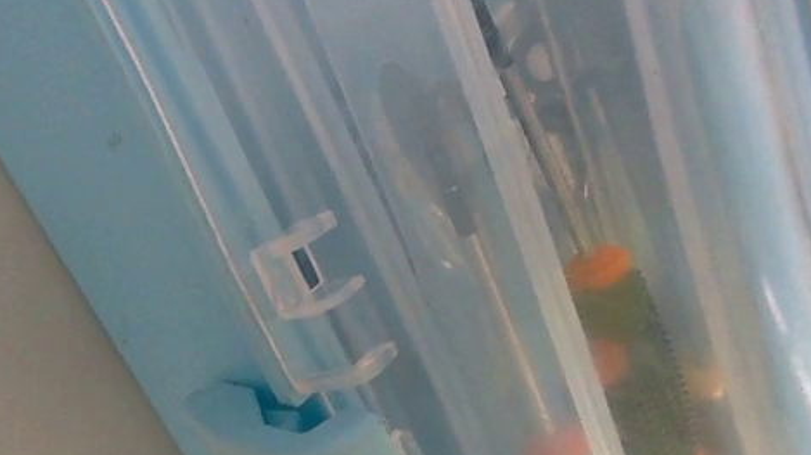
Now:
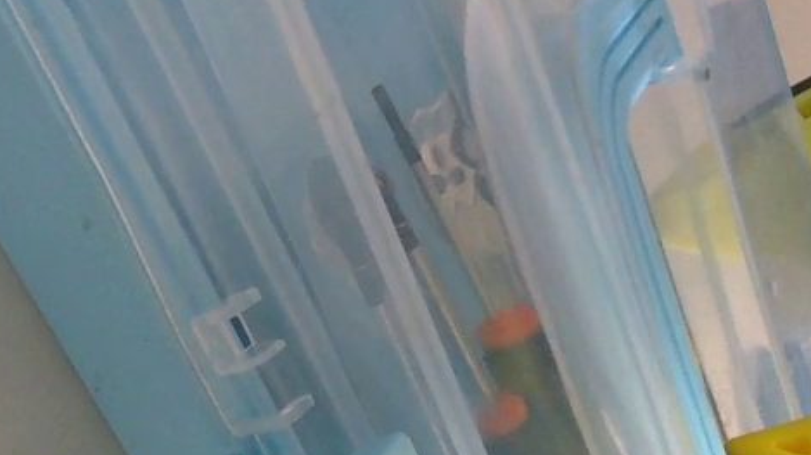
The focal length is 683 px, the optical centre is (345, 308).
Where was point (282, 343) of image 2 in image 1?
[361, 279]
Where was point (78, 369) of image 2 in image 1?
[105, 321]
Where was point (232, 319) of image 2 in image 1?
[296, 251]
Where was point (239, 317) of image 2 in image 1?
[305, 249]
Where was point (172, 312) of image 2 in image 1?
[226, 243]
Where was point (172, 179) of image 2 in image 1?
[226, 78]
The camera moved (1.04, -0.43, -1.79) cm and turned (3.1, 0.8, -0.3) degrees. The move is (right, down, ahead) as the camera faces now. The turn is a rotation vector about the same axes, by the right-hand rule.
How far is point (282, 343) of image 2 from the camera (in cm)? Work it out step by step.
In image 1: (361, 279)
Lens distortion: small
Corrected for the turn = (361, 279) rotated by (-3.1, -0.8, 0.3) degrees = (352, 316)
Disparity in x = 352 - 282 = 70 px
Pixels from centre = 352 - 345 = 7 px
Depth = (focal length * move right - pixels from centre * move ahead) / disparity = (683 * 1.04 - 7 * (-1.79)) / 70 = (710.32 - (-12.53)) / 70 = 722.85 / 70 = 10.3 cm
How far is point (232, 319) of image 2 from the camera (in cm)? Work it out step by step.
In image 1: (296, 251)
Lens distortion: small
Corrected for the turn = (296, 251) rotated by (-3.1, -0.8, 0.3) degrees = (287, 288)
Disparity in x = 287 - 232 = 55 px
Pixels from centre = 287 - 345 = -58 px
Depth = (focal length * move right - pixels from centre * move ahead) / disparity = (683 * 1.04 - (-58) * (-1.79)) / 55 = (710.32 - 103.82) / 55 = 606.5 / 55 = 11.0 cm
